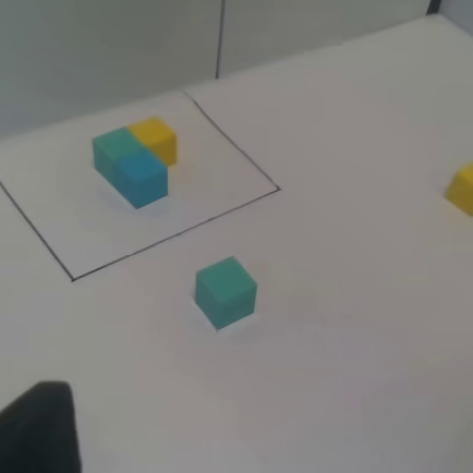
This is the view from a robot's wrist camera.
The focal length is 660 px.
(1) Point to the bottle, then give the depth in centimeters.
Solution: This image doesn't seem to have a bottle in it.
(2) Where in the image do you see the loose teal-green cube, and how far from the camera (in centimeters)?
Solution: (226,292), 52.7 centimetres
